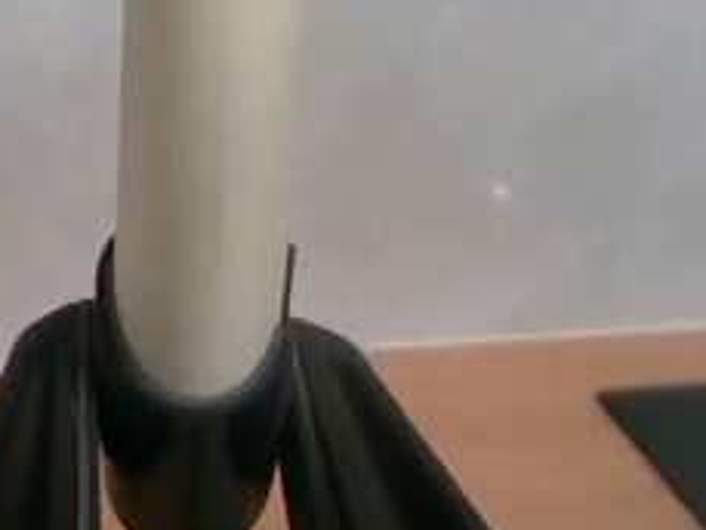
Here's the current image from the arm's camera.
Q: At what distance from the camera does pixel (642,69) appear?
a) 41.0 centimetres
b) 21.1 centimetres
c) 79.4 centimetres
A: c)
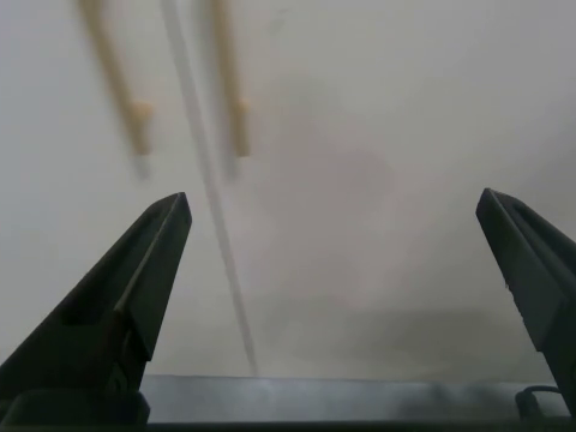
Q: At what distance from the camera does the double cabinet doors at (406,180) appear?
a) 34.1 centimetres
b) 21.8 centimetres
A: a)
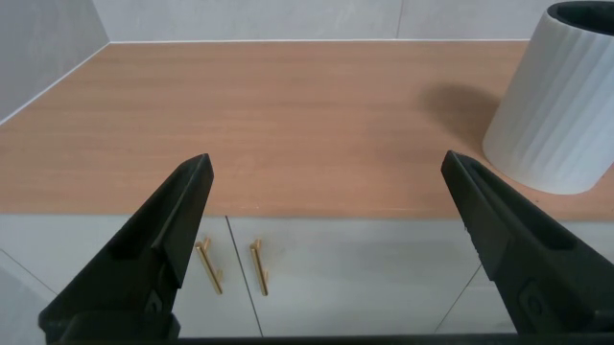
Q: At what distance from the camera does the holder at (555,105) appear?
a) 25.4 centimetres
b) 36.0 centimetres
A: b)
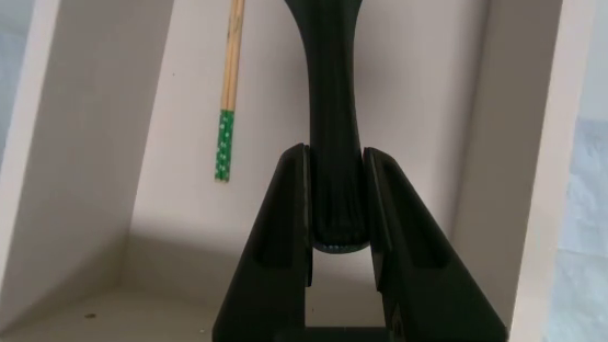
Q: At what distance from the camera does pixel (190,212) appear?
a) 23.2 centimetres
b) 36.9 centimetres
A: b)
